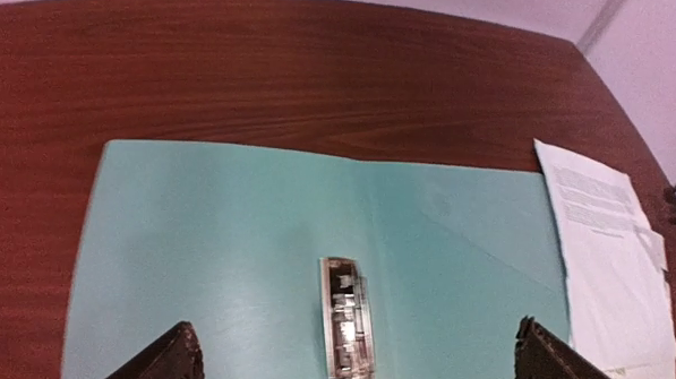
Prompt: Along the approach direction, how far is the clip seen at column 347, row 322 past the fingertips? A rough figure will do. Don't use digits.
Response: Five inches

